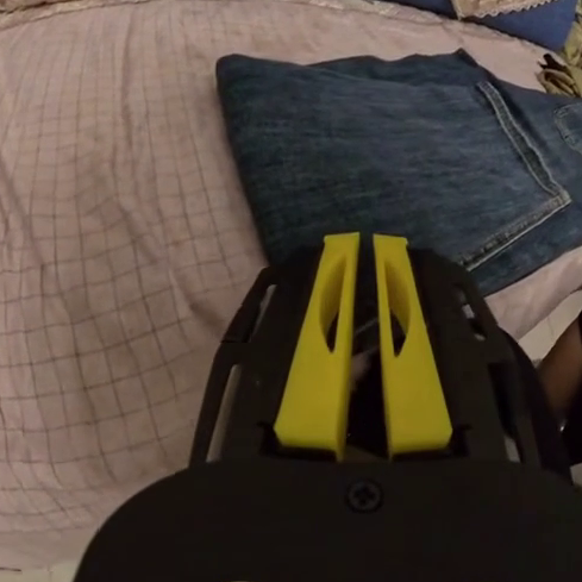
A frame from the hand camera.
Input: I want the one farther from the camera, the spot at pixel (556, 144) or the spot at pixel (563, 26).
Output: spot at pixel (563, 26)
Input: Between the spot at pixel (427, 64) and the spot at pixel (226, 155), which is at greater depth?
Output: spot at pixel (427, 64)
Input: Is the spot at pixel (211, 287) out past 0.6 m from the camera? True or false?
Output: false
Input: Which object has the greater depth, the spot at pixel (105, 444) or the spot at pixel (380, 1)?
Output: spot at pixel (380, 1)
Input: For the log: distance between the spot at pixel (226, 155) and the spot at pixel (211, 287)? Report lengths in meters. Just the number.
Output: 0.133
